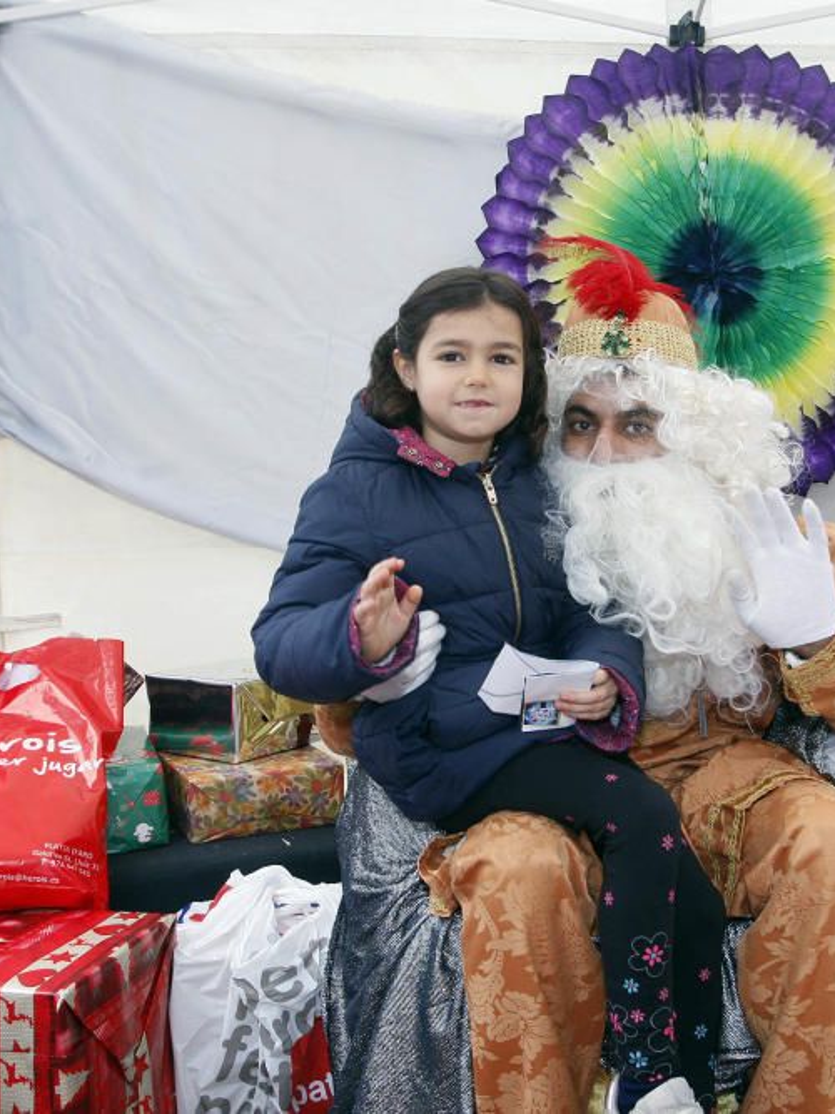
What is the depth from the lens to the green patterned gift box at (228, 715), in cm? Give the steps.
Edge pixels: (148, 722), (311, 708)
Real size across the line of sight: about 35.5 cm
Size in the image = sqrt((311 - 148)^2 + (722 - 708)^2) = 164 px
Focal length: about 1110 px
Depth = focal length * real size / size in the image = 1110 * 35.5 / 164 = 240.3 cm
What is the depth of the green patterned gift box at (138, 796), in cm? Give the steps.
Edge pixels: (130, 757), (140, 850)
Real size across the line of sight: about 19.1 cm
Size in the image = sqrt((140 - 130)^2 + (850 - 757)^2) = 94 px
Depth = focal length * real size / size in the image = 1110 * 19.1 / 94 = 225.5 cm
